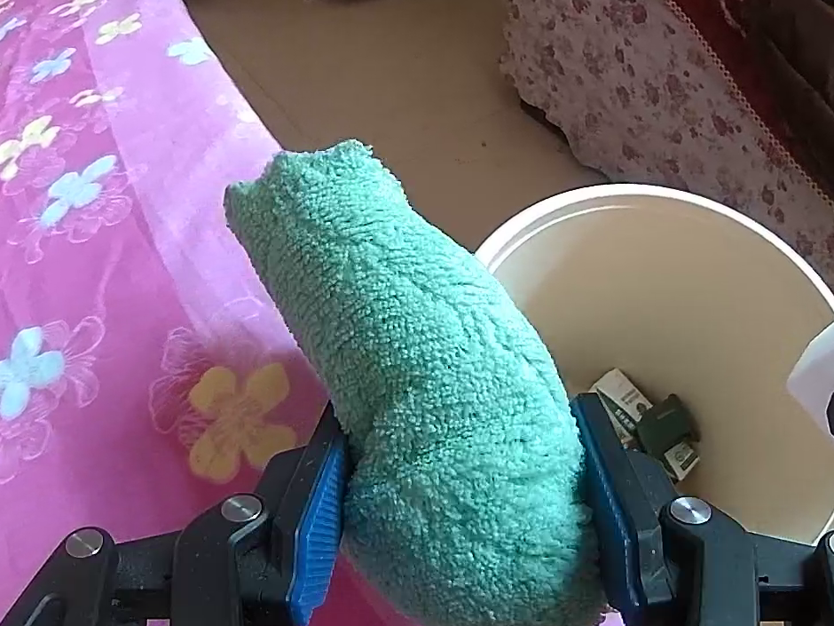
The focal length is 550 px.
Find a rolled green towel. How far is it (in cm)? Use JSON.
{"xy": [428, 399], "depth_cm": 9.3}
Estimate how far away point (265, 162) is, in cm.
21.9
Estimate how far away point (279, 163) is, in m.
0.120
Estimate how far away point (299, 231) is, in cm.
11.1
